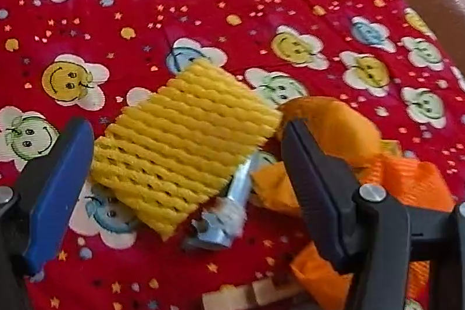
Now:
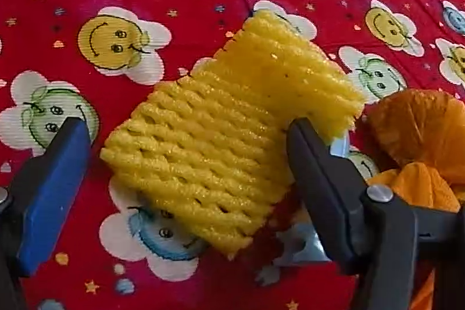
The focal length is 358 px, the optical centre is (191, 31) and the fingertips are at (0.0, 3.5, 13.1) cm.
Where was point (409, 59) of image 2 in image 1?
[312, 73]
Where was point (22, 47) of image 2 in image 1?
[1, 89]
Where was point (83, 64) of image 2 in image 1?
[47, 98]
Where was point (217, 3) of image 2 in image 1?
[144, 44]
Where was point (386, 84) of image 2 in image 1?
[288, 95]
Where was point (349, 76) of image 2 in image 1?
[254, 92]
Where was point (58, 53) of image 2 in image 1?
[28, 92]
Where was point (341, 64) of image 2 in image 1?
[247, 83]
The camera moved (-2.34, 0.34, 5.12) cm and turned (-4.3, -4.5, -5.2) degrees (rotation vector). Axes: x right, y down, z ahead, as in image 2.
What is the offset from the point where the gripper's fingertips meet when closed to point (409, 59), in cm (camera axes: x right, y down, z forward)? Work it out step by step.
Same point in image 1: (312, 73)
Lens distortion: too large to triangulate
Estimated depth ≈ 16.8 cm
Right of the camera ≈ 11.8 cm
Down from the camera ≈ 1.5 cm
From the fingertips = (right, down, depth) − fingertips = (11.8, 1.5, 16.8) − (0.0, 3.5, 13.1) = (11.8, -2.0, 3.7) cm
Between the fingers? no
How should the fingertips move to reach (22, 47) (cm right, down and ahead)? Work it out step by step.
Same point in image 1: (1, 89)
Lens distortion: too large to triangulate
Estimated depth ≈ 13.7 cm
Right of the camera ≈ -7.0 cm
Down from the camera ≈ 0.7 cm
From the fingertips = (right, down, depth) − fingertips = (-7.0, 0.7, 13.7) − (0.0, 3.5, 13.1) = (-7.0, -2.8, 0.6) cm
Between the fingers? no
